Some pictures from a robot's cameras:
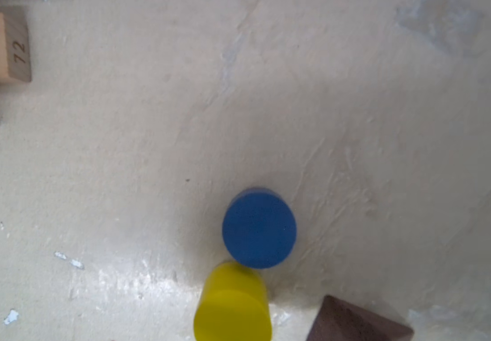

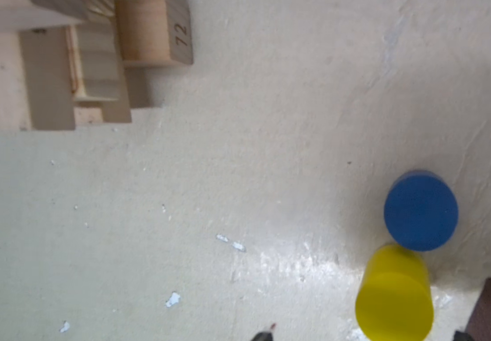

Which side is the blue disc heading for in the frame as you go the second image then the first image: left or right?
Left.
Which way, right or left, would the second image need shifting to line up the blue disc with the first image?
Left.
